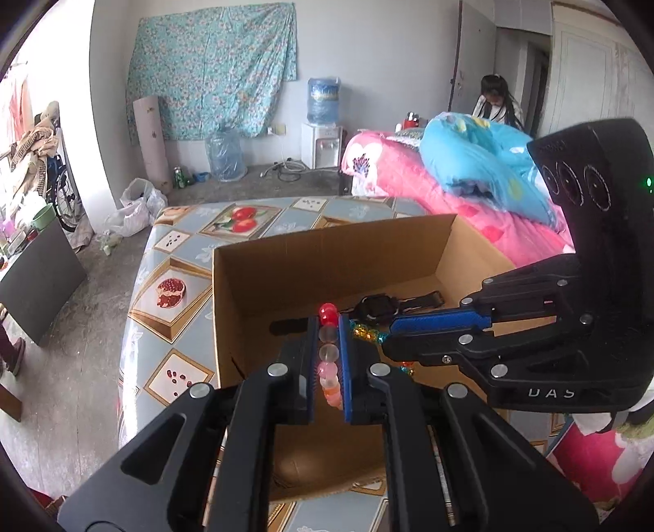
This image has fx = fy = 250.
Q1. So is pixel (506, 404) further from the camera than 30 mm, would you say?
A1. yes

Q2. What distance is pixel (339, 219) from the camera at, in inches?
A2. about 18.6 in

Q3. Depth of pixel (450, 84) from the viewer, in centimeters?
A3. about 180.1 cm

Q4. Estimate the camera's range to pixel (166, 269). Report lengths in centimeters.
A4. about 34.8 cm

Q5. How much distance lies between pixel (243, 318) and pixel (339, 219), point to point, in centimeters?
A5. about 26.5 cm

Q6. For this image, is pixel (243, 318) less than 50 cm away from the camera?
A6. yes

